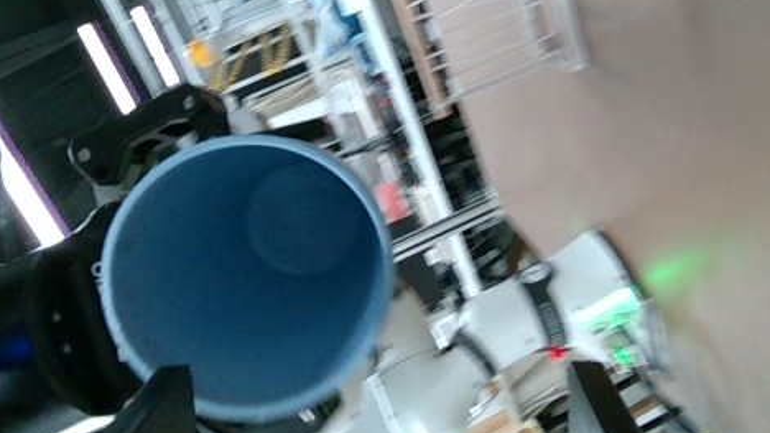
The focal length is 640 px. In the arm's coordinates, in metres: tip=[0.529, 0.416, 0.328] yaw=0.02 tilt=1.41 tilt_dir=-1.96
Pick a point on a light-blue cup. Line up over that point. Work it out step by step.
Light-blue cup: at (249, 262)
Spot straight below the gripper: right of the image
Gap right in the image ≈ -0.049 m
Gap up in the image ≈ -0.036 m
Image right, in the arm's axes = (cos(yaw), sin(yaw)) = (cos(0.02), sin(0.02)) = (1.000, 0.020)
Image up, in the arm's axes = (-sin(yaw), cos(yaw)) = (-0.020, 1.000)
Move = gap right * image right + gap up * image up = -0.049 * (1.000, 0.020) + (-0.036) * (-0.020, 1.000) = (-0.048, -0.037) m
Goal = tip + move = (0.529, 0.416) + (-0.048, -0.037) = (0.481, 0.379) m
Length of the move = sqrt((-0.048)^2 + (-0.037)^2) = 0.061 m
Lined up before the move (within 0.02 m)? 0.061 >= 0.02, so no
